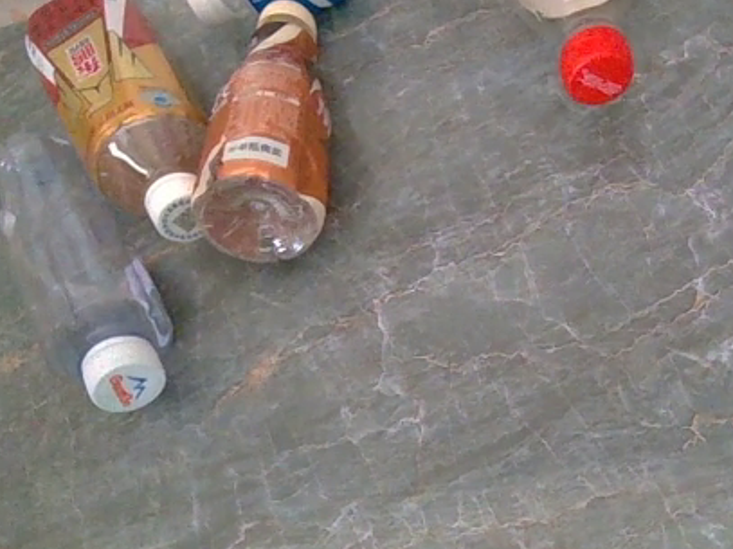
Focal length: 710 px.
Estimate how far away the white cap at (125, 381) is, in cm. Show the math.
Real size ≈ 3.4 cm
Edge pixels: (111, 337), (134, 409)
Size in the image = √((134 - 111)² + (409 - 337)²) = 76 px
Distance = focal length · real size / size in the image = 710 · 3.4 / 76 = 31.8 cm
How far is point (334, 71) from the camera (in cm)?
40.0
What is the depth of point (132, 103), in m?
0.337
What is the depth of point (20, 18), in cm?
54.8
